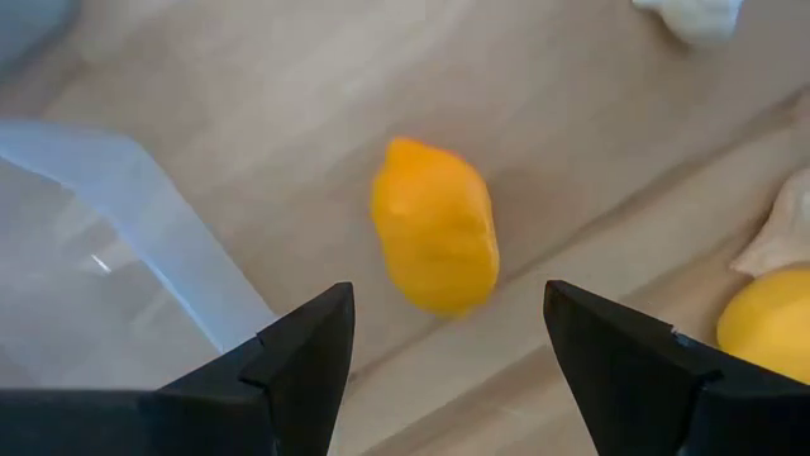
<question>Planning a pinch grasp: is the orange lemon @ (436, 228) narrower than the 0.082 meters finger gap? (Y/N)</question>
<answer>Y</answer>
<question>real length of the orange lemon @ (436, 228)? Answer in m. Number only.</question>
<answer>0.072</answer>
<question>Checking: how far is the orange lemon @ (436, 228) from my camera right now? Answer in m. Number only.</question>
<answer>0.151</answer>
